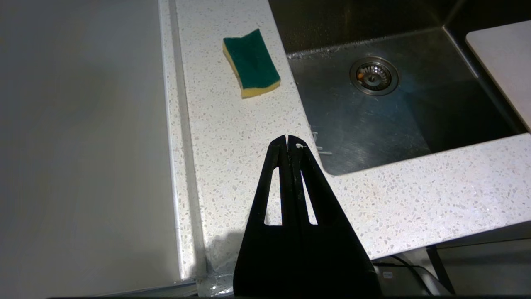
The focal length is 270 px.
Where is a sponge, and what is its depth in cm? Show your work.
Position in the image: (246, 52)
Endpoints: (233, 70), (269, 55)
Size in pixels = √((269 − 233)² + (70 − 55)²) = 39 px
True size ≈ 5.5 cm
Distance = focal length × true size ÷ size in pixels = 270 × 5.5 ÷ 39 = 38.1 cm
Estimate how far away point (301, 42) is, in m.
0.669
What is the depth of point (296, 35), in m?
0.646
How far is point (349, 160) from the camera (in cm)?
60.5
